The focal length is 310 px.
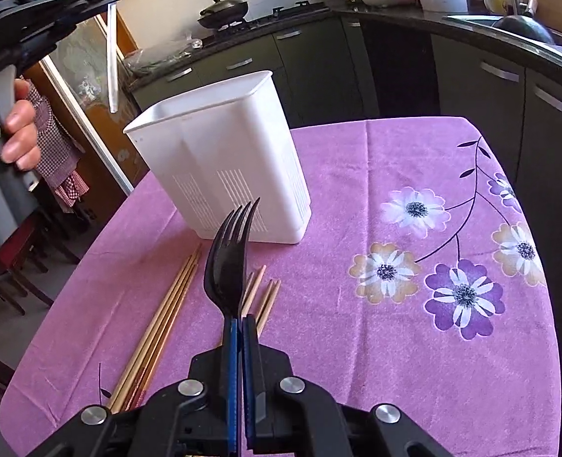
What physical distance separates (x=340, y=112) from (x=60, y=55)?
5.213 feet

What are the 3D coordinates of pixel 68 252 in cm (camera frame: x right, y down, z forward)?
(-145.3, 14.1, 174.5)

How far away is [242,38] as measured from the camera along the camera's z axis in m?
1.43

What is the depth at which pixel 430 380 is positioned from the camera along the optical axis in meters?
0.17

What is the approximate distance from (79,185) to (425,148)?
146.0 centimetres

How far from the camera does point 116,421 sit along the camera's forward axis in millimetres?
60

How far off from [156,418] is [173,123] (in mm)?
221

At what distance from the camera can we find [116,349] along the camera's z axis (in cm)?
26.5

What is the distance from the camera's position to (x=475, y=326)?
0.623 feet

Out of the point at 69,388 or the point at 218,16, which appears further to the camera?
the point at 218,16

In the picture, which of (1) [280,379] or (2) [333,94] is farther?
(2) [333,94]

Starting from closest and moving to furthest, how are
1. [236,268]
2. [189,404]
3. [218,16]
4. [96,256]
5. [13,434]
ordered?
[189,404] < [236,268] < [13,434] < [96,256] < [218,16]

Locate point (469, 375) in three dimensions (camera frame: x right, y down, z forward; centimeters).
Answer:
(13.6, 9.6, 16.6)

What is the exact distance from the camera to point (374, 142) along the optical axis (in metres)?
0.40

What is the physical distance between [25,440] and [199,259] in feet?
1.02

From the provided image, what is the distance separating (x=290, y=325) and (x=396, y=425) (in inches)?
7.18

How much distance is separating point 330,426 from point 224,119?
0.20 metres

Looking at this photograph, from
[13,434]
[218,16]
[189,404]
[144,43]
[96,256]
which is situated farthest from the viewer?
[144,43]

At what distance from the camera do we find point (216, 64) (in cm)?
150.5

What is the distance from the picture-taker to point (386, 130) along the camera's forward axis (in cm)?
41.8

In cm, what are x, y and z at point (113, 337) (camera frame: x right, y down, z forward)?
(-17.9, 11.6, 27.9)

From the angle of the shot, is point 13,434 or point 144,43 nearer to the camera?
point 13,434

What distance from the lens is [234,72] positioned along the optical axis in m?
1.56
